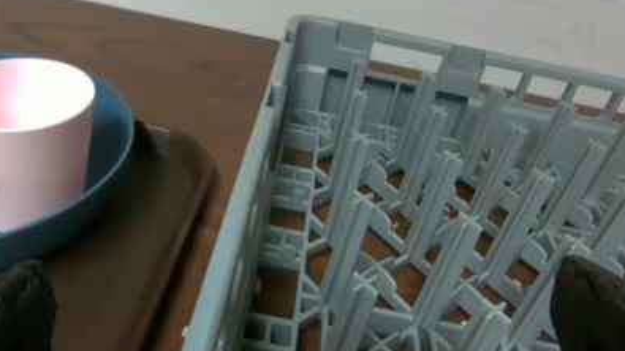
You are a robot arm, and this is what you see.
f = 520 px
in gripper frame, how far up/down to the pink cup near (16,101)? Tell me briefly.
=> Move the gripper 4.9 cm down.
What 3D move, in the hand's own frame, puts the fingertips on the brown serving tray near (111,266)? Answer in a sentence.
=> It's 10.4 cm left, 12.9 cm down and 15.8 cm forward in the gripper's frame.
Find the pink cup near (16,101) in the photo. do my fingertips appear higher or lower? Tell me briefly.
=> The fingertips are lower in the photo.
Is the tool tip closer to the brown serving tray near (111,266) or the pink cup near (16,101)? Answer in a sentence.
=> Between the brown serving tray near (111,266) and the pink cup near (16,101), the closer to the fingers is the brown serving tray.
